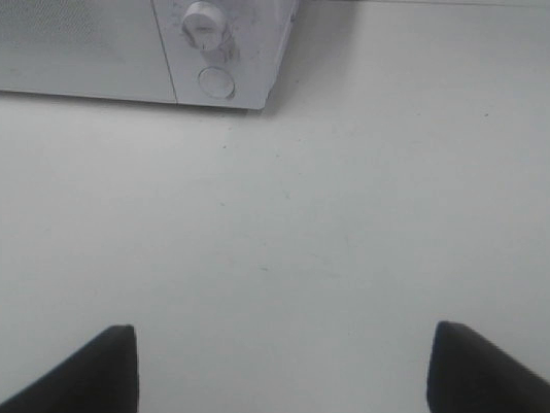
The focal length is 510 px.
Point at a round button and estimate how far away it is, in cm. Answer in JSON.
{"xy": [215, 81], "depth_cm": 49.7}
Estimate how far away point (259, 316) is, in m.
0.384
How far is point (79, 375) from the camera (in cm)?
9.1
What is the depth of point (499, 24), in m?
0.617
